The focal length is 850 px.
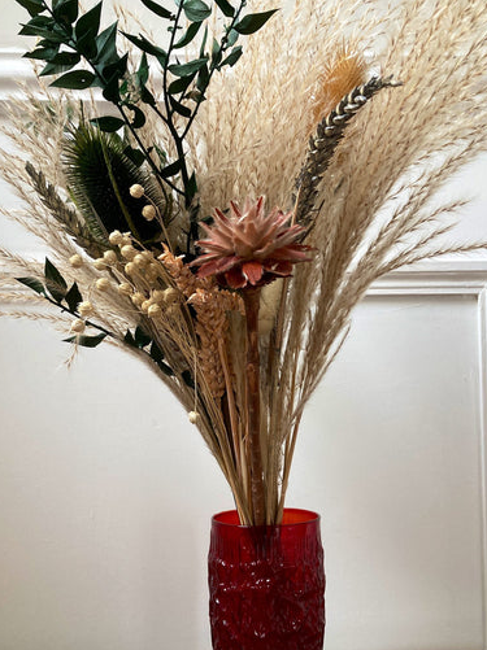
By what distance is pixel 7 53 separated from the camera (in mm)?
1045

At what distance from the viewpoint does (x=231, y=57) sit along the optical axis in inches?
28.7

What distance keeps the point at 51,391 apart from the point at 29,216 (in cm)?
30

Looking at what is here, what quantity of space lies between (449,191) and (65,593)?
70 cm

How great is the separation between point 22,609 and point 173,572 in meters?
0.19

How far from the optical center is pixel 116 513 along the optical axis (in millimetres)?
1048

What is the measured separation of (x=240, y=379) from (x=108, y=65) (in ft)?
0.96

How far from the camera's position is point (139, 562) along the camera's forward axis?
104 centimetres

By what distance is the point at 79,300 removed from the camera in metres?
0.77

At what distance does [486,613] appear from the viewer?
41.7 inches

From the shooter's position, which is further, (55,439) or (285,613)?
(55,439)

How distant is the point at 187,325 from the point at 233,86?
0.76 ft

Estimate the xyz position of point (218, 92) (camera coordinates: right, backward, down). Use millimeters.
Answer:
(-22, -788, -211)

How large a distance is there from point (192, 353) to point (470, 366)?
0.47m

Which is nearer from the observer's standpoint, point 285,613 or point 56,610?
point 285,613

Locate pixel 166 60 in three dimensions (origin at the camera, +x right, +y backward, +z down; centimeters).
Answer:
(-6, -72, -22)

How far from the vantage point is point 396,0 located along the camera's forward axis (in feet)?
3.56

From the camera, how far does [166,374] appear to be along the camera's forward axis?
815mm

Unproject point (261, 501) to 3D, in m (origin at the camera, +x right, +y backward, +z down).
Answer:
(0.02, -0.78, 0.16)

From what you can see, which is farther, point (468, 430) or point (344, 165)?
point (468, 430)

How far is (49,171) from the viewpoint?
78cm
